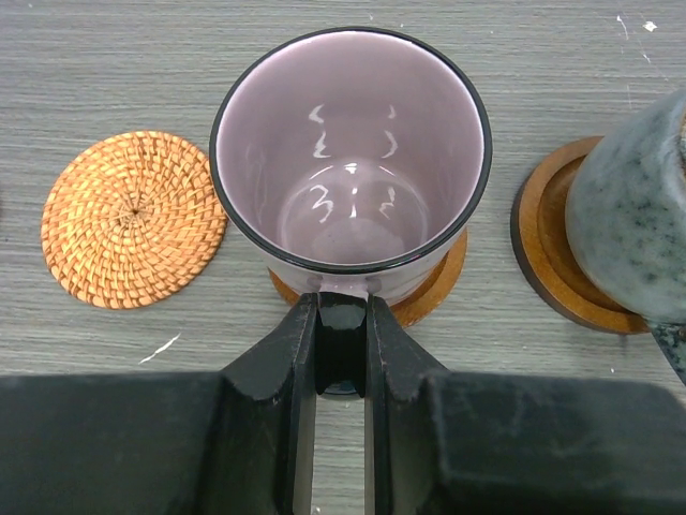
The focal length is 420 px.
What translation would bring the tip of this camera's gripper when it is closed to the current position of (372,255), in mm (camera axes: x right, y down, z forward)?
(15, -18, 35)

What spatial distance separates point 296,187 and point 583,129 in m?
0.182

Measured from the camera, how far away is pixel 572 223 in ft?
0.629

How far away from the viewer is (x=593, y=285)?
0.690 feet

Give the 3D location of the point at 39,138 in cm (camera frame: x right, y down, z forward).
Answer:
(-18.9, -7.5, 25.8)

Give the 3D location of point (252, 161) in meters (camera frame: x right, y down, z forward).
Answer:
(-0.033, -0.035, 0.151)

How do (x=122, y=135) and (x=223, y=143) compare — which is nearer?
(x=223, y=143)

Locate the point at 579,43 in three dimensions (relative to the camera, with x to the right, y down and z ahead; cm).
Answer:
(15.0, -13.7, 26.4)

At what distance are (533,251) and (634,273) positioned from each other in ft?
0.186

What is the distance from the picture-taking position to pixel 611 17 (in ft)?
0.881

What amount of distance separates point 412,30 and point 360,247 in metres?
0.170

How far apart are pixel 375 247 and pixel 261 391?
0.125 m

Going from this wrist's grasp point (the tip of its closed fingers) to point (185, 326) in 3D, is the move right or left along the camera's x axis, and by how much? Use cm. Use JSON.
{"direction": "left", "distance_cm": 8.2}

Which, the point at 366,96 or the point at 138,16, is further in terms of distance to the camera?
the point at 138,16

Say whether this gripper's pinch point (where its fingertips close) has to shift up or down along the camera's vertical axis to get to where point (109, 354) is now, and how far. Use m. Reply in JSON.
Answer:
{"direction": "down", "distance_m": 0.034}

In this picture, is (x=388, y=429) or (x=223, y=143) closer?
(x=388, y=429)

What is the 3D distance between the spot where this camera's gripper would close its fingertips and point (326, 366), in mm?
31

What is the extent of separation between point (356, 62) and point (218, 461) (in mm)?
139

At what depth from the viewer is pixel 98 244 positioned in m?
0.232

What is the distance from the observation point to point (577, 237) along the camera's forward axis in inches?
7.43

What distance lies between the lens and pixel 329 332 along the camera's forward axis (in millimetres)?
122

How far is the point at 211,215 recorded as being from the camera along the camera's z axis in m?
0.235

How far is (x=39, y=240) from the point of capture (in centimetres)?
24.0

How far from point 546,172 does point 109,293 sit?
0.807 feet

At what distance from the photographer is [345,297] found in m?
0.126

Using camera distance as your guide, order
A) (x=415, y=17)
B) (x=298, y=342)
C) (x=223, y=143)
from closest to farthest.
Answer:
(x=298, y=342)
(x=223, y=143)
(x=415, y=17)

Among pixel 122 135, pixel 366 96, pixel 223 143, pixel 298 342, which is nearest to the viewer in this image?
pixel 298 342
